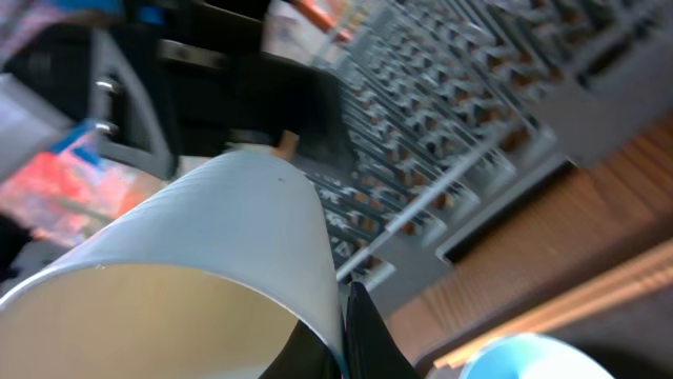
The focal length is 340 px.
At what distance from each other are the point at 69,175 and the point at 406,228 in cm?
99.7

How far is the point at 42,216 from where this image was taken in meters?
0.995

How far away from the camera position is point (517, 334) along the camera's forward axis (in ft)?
0.951

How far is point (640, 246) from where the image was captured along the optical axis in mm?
250

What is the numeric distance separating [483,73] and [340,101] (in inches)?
11.76

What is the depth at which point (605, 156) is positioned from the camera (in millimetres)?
293

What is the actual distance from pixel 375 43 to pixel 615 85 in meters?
0.444

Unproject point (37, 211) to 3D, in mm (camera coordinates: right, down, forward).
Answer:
(-860, 67, 982)

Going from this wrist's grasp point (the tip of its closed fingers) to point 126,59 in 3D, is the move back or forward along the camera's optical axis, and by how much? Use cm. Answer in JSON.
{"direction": "forward", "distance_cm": 5.7}

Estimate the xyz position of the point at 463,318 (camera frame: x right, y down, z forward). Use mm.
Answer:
(128, 129, 335)

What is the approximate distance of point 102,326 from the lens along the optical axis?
0.101 metres

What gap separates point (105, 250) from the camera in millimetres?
68

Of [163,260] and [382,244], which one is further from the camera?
[382,244]

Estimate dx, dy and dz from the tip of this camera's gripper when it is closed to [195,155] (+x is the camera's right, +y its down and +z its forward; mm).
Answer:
(-82, -54, 109)

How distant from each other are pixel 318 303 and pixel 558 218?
12.08 inches

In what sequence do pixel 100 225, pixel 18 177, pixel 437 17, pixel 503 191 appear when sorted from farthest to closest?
pixel 100 225
pixel 18 177
pixel 437 17
pixel 503 191

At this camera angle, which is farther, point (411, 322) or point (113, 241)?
point (411, 322)

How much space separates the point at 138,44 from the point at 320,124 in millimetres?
100

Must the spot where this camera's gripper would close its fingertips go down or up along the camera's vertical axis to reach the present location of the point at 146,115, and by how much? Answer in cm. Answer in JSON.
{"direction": "up", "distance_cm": 6.7}

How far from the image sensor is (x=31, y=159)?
25.8 centimetres

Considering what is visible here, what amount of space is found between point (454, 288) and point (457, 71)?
0.935 ft

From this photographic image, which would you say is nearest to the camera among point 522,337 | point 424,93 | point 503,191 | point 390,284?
point 522,337

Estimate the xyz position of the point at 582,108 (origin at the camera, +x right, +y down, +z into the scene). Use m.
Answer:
(0.193, -0.061, 0.262)

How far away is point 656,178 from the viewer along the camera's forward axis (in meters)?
0.260

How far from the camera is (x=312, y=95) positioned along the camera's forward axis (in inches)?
8.17

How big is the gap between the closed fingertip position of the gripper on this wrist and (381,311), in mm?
326

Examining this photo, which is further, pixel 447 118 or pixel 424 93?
pixel 424 93
